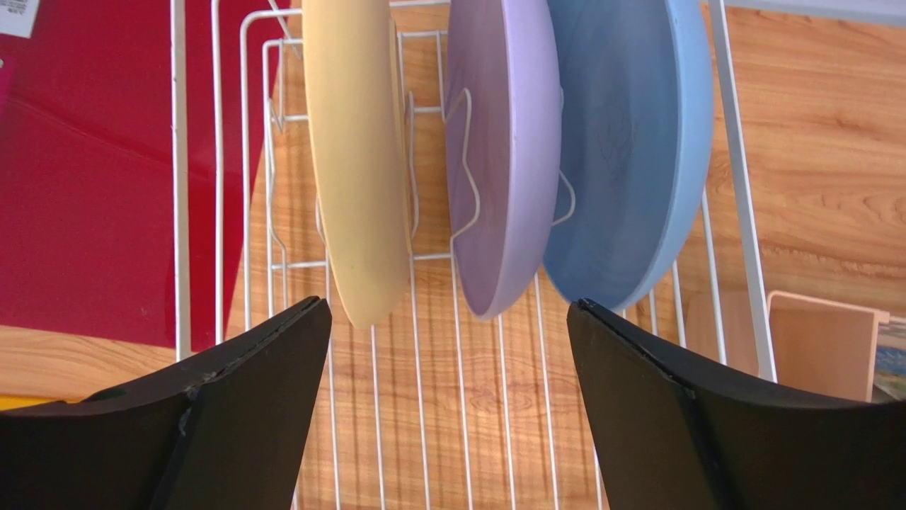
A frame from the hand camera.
In gripper-forward terms, how far away is the rack seen at (744, 191) from the tips?

10.2 cm

Measure the gap from the fingertips to the cream plate seen at (356, 159).

6.1 cm

Tell me whether the rack seen at (744, 191) is left or right of the end effector.

Right

